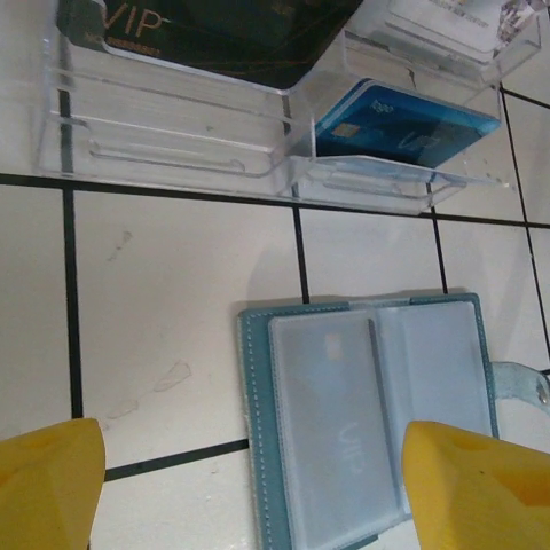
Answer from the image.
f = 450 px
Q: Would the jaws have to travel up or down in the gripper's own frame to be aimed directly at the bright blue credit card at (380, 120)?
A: It's up.
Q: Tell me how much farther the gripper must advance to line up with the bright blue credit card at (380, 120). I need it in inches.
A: Still 5.1 inches.
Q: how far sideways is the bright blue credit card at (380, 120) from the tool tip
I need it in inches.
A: 2.1 inches right, more or less.
